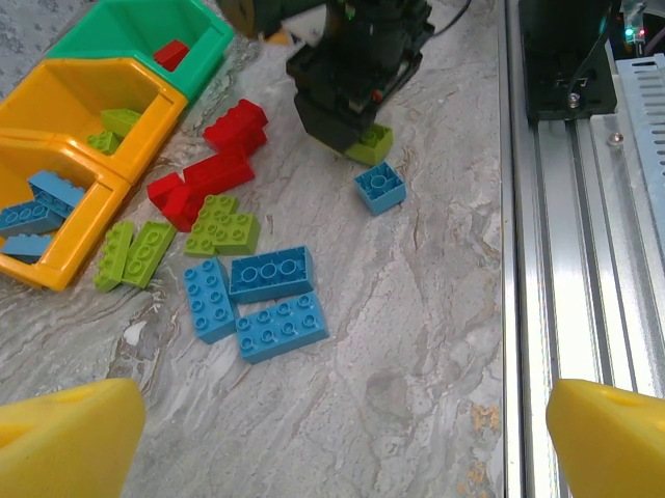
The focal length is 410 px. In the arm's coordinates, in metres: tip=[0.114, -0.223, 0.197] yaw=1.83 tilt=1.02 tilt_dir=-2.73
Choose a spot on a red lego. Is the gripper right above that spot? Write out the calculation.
Red lego: pixel (160, 187)
Going straight down, the gripper lands at: (415, 463)
Offset right in the picture ≈ -0.214 m
Offset up in the picture ≈ 0.232 m
Picture right, in the arm's axes = (cos(yaw), sin(yaw)) = (cos(1.83), sin(1.83)) = (-0.256, 0.967)
Picture up, in the arm's axes = (-sin(yaw), cos(yaw)) = (-0.967, -0.256)
Move = offset right * picture right + offset up * picture up = -0.214 * (-0.256, 0.967) + 0.232 * (-0.967, -0.256) = (-0.170, -0.266) m
New position = tip + move = (0.114, -0.223) + (-0.170, -0.266) = (-0.056, -0.489) m
Length of the move = sqrt((-0.170)^2 + (-0.266)^2) = 0.316 m
Lined up (within 0.02 m)? 0.316 >= 0.02, so no
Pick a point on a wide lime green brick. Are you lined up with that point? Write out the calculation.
Wide lime green brick: pixel (153, 241)
Going straight down, the gripper lands at: (415, 463)
Offset right in the picture ≈ -0.221 m
Offset up in the picture ≈ 0.184 m
Picture right, in the arm's axes = (cos(yaw), sin(yaw)) = (cos(1.83), sin(1.83)) = (-0.256, 0.967)
Picture up, in the arm's axes = (-sin(yaw), cos(yaw)) = (-0.967, -0.256)
Move = offset right * picture right + offset up * picture up = -0.221 * (-0.256, 0.967) + 0.184 * (-0.967, -0.256) = (-0.121, -0.261) m
New position = tip + move = (0.114, -0.223) + (-0.121, -0.261) = (-0.007, -0.484) m
Length of the move = sqrt((-0.121)^2 + (-0.261)^2) = 0.288 m
Lined up (within 0.02 m)? 0.288 >= 0.02, so no
